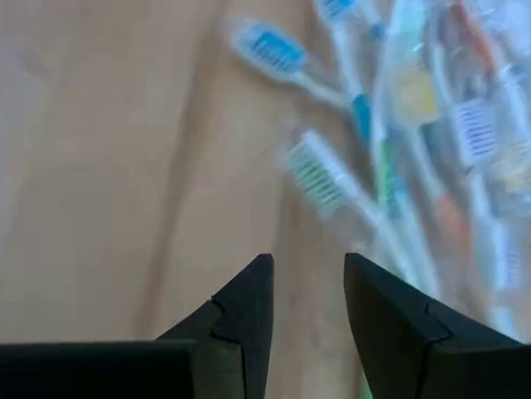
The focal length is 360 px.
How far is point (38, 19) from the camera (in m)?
0.13
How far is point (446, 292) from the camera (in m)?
0.17
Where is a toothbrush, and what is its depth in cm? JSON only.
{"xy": [272, 51], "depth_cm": 15.7}
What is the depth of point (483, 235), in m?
0.16
